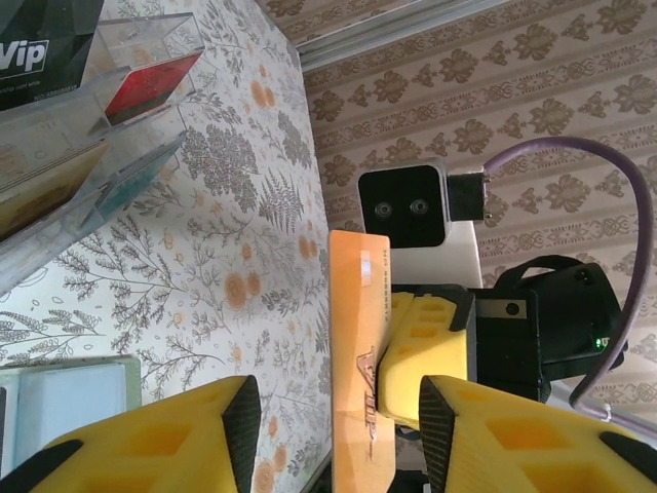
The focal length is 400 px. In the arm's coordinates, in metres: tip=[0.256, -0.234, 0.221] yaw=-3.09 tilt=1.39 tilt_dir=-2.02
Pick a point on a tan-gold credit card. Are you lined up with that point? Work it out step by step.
Tan-gold credit card: at (363, 433)
Spot straight below the gripper: left of the picture
Error right in the picture ≈ 0.029 m
Error up in the picture ≈ -0.004 m
Picture right, in the arm's axes = (cos(yaw), sin(yaw)) = (cos(-3.09), sin(-3.09)) = (-0.999, -0.052)
Picture up, in the arm's axes = (-sin(yaw), cos(yaw)) = (0.052, -0.999)
Move = error right · picture right + error up · picture up = 0.029 · (-0.999, -0.052) + (-0.004) · (0.052, -0.999) = (-0.029, 0.002) m
New position = tip + move = (0.256, -0.234) + (-0.029, 0.002) = (0.227, -0.232) m
Length of the move = √((-0.029)² + 0.002²) = 0.029 m
Lined up (within 0.02 m)? 0.029 ≥ 0.02, so no
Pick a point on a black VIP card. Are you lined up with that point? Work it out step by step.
Black VIP card: at (46, 35)
Spot straight below the gripper: left of the picture
Error right in the picture ≈ -0.055 m, ignoring height (the point only appears right of the landing spot because of the viewpoint)
Error up in the picture ≈ 0.139 m
Picture right, in the arm's axes = (cos(yaw), sin(yaw)) = (cos(-3.09), sin(-3.09)) = (-0.999, -0.052)
Picture up, in the arm's axes = (-sin(yaw), cos(yaw)) = (0.052, -0.999)
Move = error right · picture right + error up · picture up = -0.055 · (-0.999, -0.052) + 0.139 · (0.052, -0.999) = (0.062, -0.136) m
New position = tip + move = (0.256, -0.234) + (0.062, -0.136) = (0.318, -0.370) m
Length of the move = √(0.062² + (-0.136)²) = 0.149 m
Lined up (within 0.02 m)? 0.149 ≥ 0.02, so no
